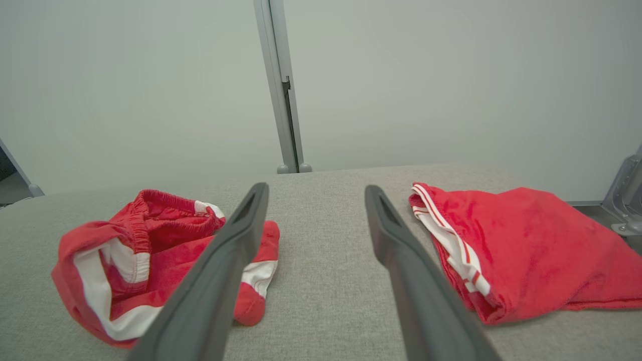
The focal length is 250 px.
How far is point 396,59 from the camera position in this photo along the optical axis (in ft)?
1.966

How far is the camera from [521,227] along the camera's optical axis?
0.829ft

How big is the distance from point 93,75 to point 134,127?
0.545 ft

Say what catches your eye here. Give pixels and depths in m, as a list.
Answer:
- shorts [145,251]: 0.218 m

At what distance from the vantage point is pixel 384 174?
431 millimetres

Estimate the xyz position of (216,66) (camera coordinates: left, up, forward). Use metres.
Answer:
(0.268, 0.290, 0.634)

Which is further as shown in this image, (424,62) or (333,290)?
(424,62)

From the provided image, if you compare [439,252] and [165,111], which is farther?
[165,111]

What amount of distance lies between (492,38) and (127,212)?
2.539 feet

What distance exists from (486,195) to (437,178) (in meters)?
0.100

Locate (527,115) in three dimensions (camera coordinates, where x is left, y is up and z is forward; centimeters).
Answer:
(-55.7, 16.7, 63.8)

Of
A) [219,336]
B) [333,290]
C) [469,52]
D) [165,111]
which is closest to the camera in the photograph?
[219,336]

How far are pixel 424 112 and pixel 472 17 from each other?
0.230m

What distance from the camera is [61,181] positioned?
85.6 centimetres

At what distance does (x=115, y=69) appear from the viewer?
652mm

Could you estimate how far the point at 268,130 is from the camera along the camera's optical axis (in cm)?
71.2

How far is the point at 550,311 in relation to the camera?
0.189 meters

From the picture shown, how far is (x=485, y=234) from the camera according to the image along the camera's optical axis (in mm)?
252
